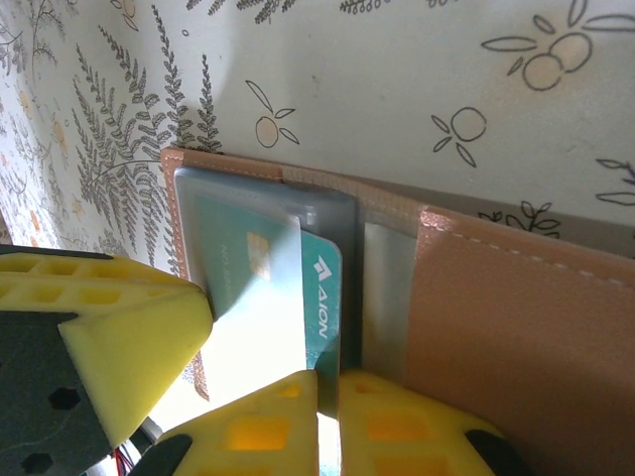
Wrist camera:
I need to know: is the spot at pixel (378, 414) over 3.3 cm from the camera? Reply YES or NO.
YES
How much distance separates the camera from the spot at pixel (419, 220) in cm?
Looks like 6.9 cm.
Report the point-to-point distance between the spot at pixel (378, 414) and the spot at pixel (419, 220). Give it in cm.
approx 3.6 cm
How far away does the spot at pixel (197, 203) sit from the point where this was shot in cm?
Somewhere near 10.9 cm.
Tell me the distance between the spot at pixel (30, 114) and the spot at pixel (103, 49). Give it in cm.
Estimated: 14.3 cm.
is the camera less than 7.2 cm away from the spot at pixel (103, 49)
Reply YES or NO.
NO
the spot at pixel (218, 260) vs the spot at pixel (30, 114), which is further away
My answer is the spot at pixel (30, 114).
